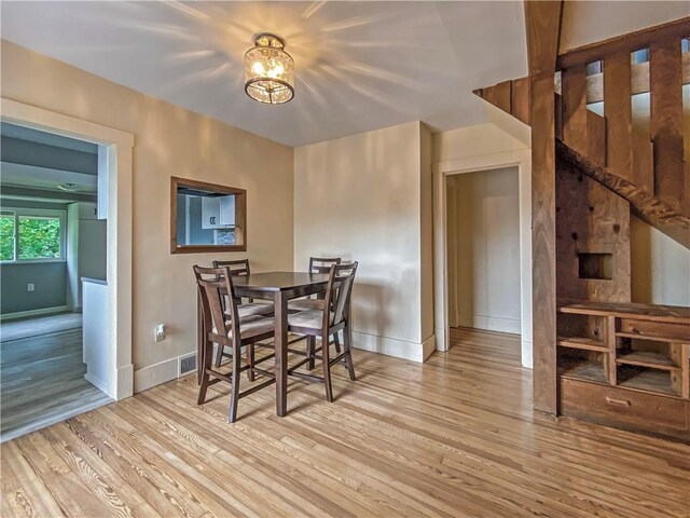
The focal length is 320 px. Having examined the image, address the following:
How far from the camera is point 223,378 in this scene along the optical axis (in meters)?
2.24

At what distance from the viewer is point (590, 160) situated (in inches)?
82.7

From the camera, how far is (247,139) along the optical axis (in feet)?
11.5

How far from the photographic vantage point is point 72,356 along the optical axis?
3432 millimetres

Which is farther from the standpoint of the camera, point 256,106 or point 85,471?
point 256,106

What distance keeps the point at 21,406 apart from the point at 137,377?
0.74 meters

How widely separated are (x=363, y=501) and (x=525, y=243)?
267 centimetres

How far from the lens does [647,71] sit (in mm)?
2158

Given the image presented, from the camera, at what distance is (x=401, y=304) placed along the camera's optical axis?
338 centimetres

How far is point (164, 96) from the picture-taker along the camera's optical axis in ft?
8.74

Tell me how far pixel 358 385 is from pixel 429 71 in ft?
8.03

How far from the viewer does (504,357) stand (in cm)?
329

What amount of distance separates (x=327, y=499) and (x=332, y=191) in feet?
9.98

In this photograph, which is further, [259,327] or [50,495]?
[259,327]

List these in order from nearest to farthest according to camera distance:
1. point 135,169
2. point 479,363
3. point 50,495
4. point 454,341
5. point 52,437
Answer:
point 50,495, point 52,437, point 135,169, point 479,363, point 454,341

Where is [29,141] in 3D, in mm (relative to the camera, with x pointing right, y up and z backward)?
(-3139, 1165, -3205)

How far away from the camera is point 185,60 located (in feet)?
7.02

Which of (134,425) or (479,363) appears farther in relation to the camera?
(479,363)

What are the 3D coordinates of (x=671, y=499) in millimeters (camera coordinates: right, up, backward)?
(1453, -1069, -1435)

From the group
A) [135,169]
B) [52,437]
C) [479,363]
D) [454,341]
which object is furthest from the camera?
[454,341]

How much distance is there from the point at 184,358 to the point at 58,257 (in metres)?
5.23

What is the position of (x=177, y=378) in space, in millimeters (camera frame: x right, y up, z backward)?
(-1464, -1040, -2811)

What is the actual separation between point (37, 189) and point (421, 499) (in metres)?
7.14
